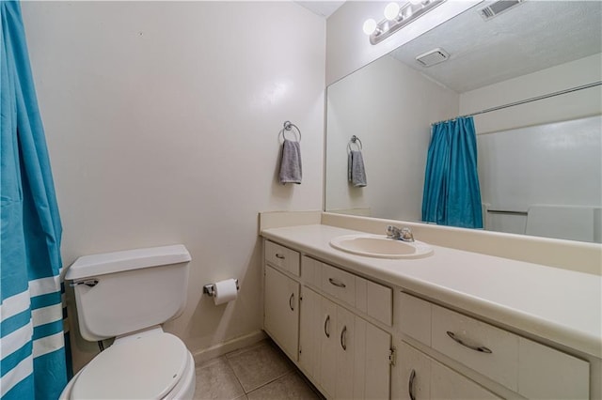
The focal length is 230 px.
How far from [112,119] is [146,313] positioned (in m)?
0.96

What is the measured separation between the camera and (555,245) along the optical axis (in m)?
0.79

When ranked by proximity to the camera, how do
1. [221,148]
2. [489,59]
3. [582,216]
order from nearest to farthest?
[582,216], [489,59], [221,148]

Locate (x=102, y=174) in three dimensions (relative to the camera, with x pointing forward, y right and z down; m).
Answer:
(1.11, -0.98, -0.13)

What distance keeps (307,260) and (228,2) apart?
1.64 meters

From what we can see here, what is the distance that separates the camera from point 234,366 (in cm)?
138

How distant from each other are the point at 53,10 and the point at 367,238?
6.04ft

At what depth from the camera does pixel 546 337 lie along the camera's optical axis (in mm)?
459

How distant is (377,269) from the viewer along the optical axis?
775mm

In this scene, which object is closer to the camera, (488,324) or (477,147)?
(488,324)

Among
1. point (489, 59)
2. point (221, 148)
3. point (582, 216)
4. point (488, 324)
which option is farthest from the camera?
point (221, 148)

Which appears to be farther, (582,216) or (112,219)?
(112,219)

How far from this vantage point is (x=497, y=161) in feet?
3.23

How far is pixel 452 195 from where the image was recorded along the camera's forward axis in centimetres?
114

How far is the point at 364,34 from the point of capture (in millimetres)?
1551

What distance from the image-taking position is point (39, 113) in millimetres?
899

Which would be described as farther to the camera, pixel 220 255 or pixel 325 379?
pixel 220 255

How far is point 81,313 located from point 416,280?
131 centimetres

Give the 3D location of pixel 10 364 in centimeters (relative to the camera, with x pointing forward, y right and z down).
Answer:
(69, -89, 51)

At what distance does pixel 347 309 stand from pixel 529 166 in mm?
930

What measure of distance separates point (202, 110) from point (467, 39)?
1437 millimetres

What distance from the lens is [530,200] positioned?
0.89m

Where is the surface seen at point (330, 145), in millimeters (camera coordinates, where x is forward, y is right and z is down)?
(1822, 239, -443)
